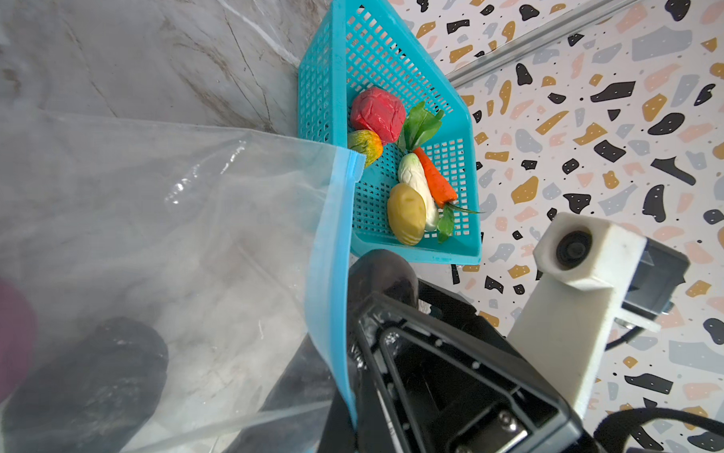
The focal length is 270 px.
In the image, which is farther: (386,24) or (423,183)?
(423,183)

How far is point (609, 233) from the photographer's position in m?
0.123

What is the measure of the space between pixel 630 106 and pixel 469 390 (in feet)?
2.139

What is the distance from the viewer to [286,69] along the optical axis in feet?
1.036

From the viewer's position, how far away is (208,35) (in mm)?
249

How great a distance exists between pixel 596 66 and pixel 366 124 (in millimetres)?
488

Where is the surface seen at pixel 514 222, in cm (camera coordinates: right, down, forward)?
(34.4, -0.6, 62.0)

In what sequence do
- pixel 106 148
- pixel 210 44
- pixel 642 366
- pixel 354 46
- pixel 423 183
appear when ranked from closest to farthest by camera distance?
pixel 106 148 → pixel 210 44 → pixel 354 46 → pixel 423 183 → pixel 642 366

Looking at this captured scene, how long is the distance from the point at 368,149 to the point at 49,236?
0.934ft

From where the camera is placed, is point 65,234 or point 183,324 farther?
point 183,324

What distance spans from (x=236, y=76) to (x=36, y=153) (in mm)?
162

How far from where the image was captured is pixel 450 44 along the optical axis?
57.8 cm

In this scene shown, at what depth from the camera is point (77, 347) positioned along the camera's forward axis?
159 millimetres

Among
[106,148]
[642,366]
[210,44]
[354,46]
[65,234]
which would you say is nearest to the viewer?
[65,234]

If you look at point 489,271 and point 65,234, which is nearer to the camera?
point 65,234

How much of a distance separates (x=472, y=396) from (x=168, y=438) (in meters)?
0.219

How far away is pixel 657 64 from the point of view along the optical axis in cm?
49.1

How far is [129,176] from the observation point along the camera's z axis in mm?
191

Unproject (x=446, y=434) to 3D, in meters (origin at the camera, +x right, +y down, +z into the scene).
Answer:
(0.034, 0.078, 0.107)

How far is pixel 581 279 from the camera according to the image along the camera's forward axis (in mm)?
125

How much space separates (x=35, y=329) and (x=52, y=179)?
8.4 centimetres

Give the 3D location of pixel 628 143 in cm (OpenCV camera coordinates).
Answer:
(48.6, -14.2, 51.5)

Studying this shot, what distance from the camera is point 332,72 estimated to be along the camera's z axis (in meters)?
0.221
